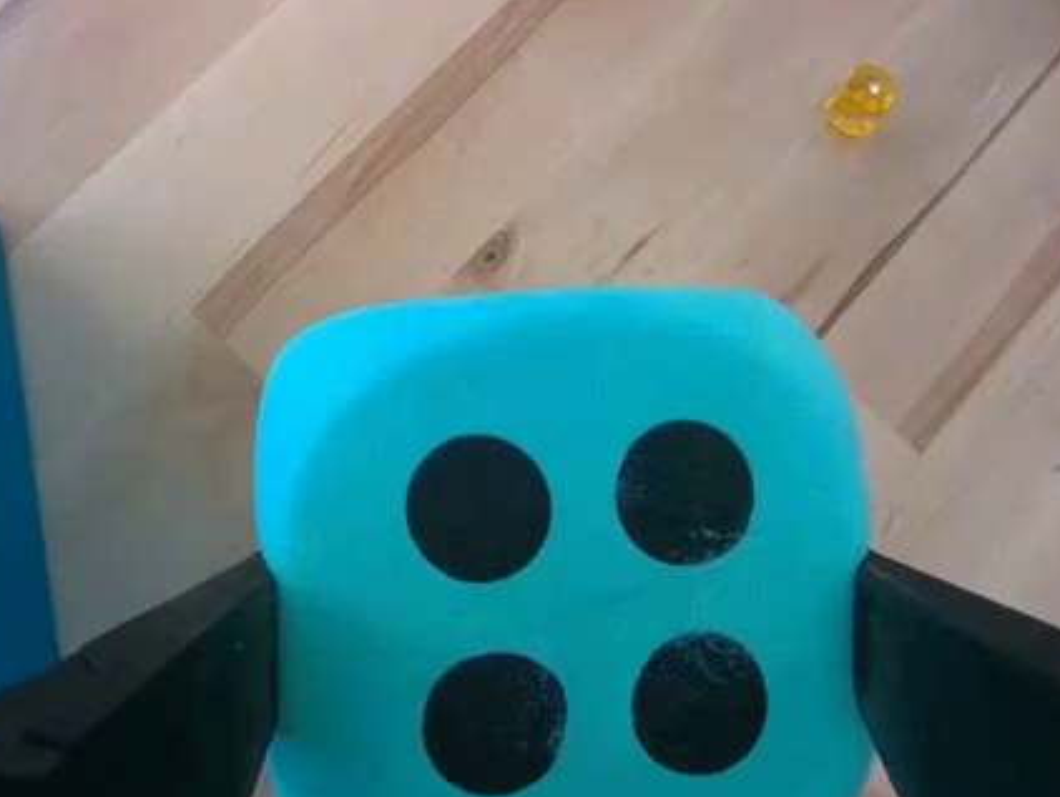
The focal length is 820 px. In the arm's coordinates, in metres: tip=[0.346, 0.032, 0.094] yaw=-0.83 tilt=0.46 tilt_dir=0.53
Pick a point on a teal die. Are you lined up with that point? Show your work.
Teal die: pixel (563, 489)
Going straight down, the gripper lands at: (569, 578)
Gap right in the image ~ -0.003 m
Gap up in the image ~ 0.011 m
Image right, in the arm's axes = (cos(yaw), sin(yaw)) = (cos(-0.83), sin(-0.83)) = (0.675, -0.738)
Image up, in the arm's axes = (-sin(yaw), cos(yaw)) = (0.738, 0.675)
Move = gap right * image right + gap up * image up = -0.003 * (0.675, -0.738) + 0.011 * (0.738, 0.675) = (0.006, 0.010) m
New position = tip + move = (0.346, 0.032) + (0.006, 0.010) = (0.352, 0.042) m
Length of the move = sqrt(0.006**2 + 0.010**2) = 0.012 m
Lined up (within 0.02 m)? 0.012 < 0.02, so yes
